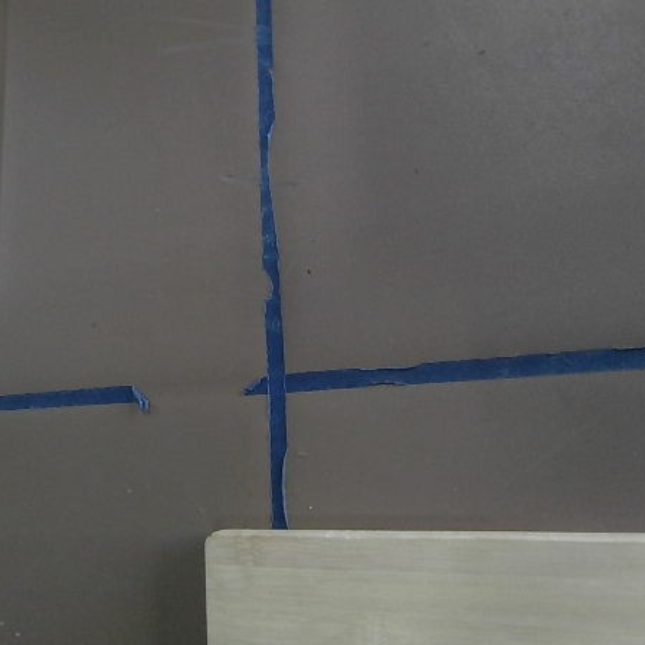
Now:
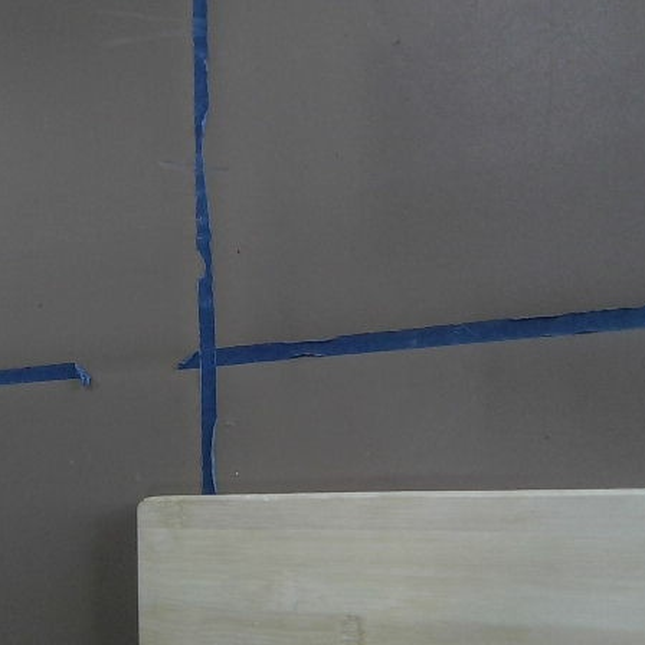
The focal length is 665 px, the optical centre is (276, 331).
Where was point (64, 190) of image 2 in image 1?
[118, 205]
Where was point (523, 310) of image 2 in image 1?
[627, 339]
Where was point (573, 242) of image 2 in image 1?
out of view
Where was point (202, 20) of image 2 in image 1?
[267, 27]
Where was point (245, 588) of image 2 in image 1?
[325, 632]
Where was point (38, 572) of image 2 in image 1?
[93, 606]
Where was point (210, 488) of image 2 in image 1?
[282, 523]
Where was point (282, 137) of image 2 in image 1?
[357, 151]
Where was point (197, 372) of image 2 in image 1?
[266, 398]
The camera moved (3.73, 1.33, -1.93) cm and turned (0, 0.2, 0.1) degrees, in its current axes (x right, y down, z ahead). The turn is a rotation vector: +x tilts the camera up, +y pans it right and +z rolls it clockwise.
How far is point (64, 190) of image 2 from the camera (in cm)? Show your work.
Match in image 1: (118, 205)
Lens distortion: small
Corrected for the turn = (118, 205) rotated by (0, -0.2, -0.1) degrees = (115, 205)
Disparity in x = 115 - 64 = 51 px
Pixels from centre = 115 - 276 = -161 px
Depth = (focal length * move right - pixels from centre * move ahead) / disparity = (665 * 3.73 - (-161) * (-1.93)) / 51 = (2480.45 - 310.73) / 51 = 2169.72 / 51 = 42.5 cm
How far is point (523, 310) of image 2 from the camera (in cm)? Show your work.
Match in image 1: (627, 339)
Lens distortion: small
Corrected for the turn = (627, 339) rotated by (0, -0.2, -0.1) degrees = (624, 338)
Disparity in x = 624 - 523 = 101 px
Pixels from centre = 624 - 276 = 348 px
Depth = (focal length * move right - pixels from centre * move ahead) / disparity = (665 * 3.73 - 348 * (-1.93)) / 101 = (2480.45 - (-671.64)) / 101 = 3152.09 / 101 = 31.2 cm
